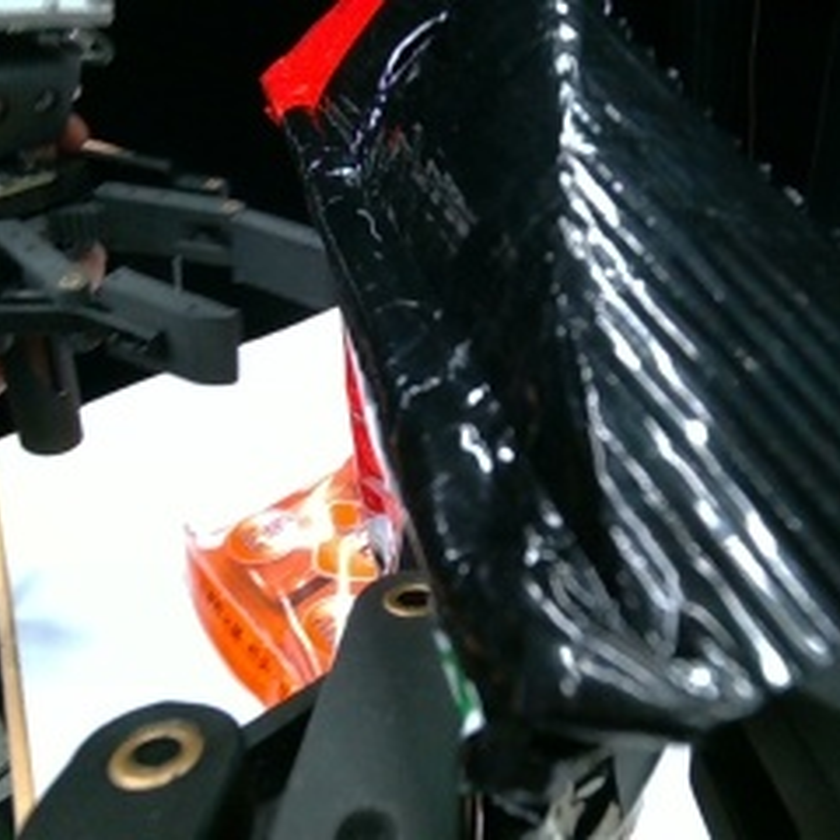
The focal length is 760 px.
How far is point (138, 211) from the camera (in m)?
0.256
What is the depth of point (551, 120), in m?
0.066
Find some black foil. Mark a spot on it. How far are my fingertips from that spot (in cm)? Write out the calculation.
Where the fingertips would meet: at (544, 478), depth ≈ 11.2 cm
Black foil: at (705, 474), depth ≈ 5.3 cm
Forward = object depth − fingertip depth = 5.3 − 11.2 = -5.9 cm
Right of the fingertips ≈ 0.6 cm
Down from the fingertips ≈ -0.5 cm
Straight-line distance = √(forward² + right² + down²) = √((-5.9)² + 0.6² + (-0.5)²) = 6.0 cm
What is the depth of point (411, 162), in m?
0.079
